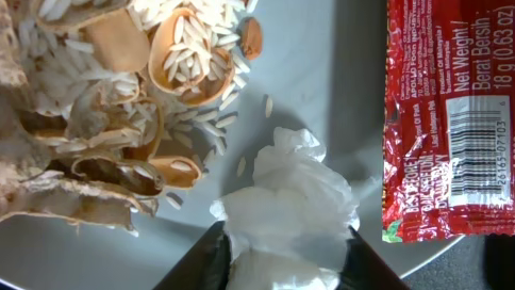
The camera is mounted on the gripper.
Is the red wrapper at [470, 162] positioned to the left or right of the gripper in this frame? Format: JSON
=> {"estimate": "right"}
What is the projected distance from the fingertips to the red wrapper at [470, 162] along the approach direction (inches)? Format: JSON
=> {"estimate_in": 0.5}
